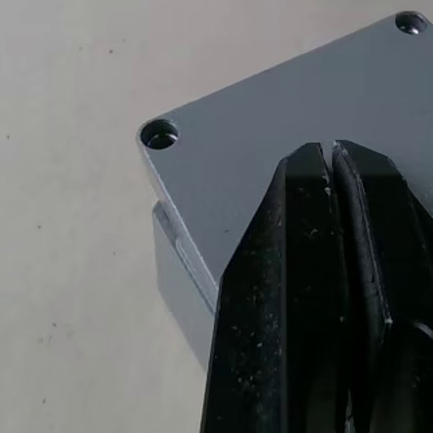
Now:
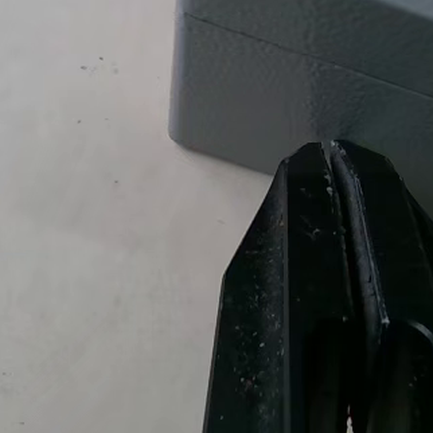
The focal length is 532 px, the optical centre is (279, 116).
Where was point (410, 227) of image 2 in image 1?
on the gripper
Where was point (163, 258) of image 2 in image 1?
out of view
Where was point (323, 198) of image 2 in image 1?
on the gripper
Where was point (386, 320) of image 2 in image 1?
on the gripper
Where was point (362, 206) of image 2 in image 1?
on the gripper
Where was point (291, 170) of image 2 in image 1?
on the gripper
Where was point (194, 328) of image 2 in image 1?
out of view
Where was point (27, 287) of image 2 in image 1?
out of view
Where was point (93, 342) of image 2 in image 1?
out of view
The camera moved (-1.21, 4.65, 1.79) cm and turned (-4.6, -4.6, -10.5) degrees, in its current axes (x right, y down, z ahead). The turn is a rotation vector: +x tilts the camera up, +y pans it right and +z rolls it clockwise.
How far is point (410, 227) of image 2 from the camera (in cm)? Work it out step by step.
In image 1: it moves with the camera, so can't triangulate
Depth ~ 7.2 cm
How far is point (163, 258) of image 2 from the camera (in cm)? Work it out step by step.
In image 1: out of view, so can't triangulate
Depth ~ 10.6 cm
